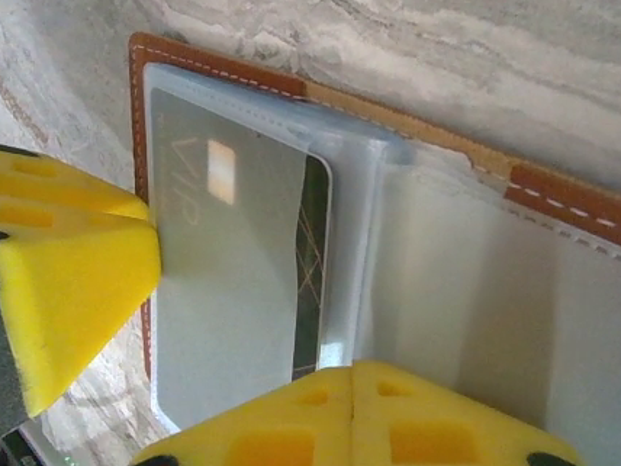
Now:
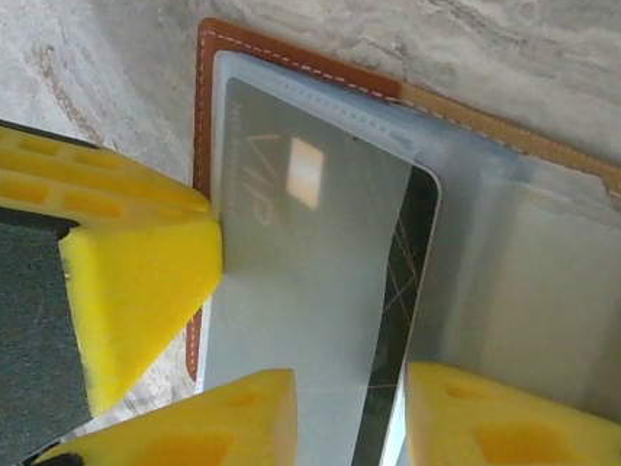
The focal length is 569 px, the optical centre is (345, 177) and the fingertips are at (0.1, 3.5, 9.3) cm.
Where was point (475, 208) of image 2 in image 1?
[366, 192]
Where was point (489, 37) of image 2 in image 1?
[364, 22]
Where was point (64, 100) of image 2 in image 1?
[10, 100]
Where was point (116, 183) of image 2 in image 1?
[52, 192]
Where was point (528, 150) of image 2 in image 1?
[412, 134]
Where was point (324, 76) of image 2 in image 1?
[239, 80]
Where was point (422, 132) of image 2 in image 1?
[317, 125]
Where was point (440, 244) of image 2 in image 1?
[338, 229]
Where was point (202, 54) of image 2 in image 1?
[134, 67]
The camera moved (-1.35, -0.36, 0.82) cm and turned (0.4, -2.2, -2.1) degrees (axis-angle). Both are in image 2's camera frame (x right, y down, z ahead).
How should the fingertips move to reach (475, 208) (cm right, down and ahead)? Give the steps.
In image 1: (366, 192)
Lens distortion: small
Without the rotation = (366, 192) rotated by (-0.4, 2.2, 2.1) degrees = (387, 197)
Disparity in x = 387 - 475 = -88 px
Pixels from centre = 387 - 345 = 42 px
Depth = (focal length * move right - pixels from centre * move ahead) / disparity = (569 * (-1.35) - 42 * 0.82) / (-88) = (-768.15 - 34.44) / (-88) = -802.59 / (-88) = 9.1 cm
Right of the camera = (x - centre x) * depth / focal length = (475 - 345) * 9.1 / 569 = 2.1 cm
Down from the camera = (y - centre y) * depth / focal length = (208 - 177) * 9.1 / 569 = 0.5 cm
From the fingertips = (right, down, depth) - fingertips = (2.1, 0.5, 9.1) - (0.1, 3.5, 9.3) = (2.0, -3.0, -0.2) cm
Between the fingers? no
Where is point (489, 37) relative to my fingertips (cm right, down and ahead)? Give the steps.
In image 1: (364, 22)
Lens distortion: small
Without the rotation = (364, 22) rotated by (-0.4, 2.2, 2.1) degrees = (391, 27)
Disparity in x = 391 - 489 = -98 px
Pixels from centre = 391 - 345 = 46 px
Depth = (focal length * move right - pixels from centre * move ahead) / disparity = (569 * (-1.35) - 46 * 0.82) / (-98) = (-768.15 - 37.72) / (-98) = -805.87 / (-98) = 8.2 cm
Right of the camera = (x - centre x) * depth / focal length = (489 - 345) * 8.2 / 569 = 2.1 cm
Down from the camera = (y - centre y) * depth / focal length = (37 - 177) * 8.2 / 569 = -2.0 cm
From the fingertips = (right, down, depth) - fingertips = (2.1, -2.0, 8.2) - (0.1, 3.5, 9.3) = (2.0, -5.5, -1.1) cm
Between the fingers? no
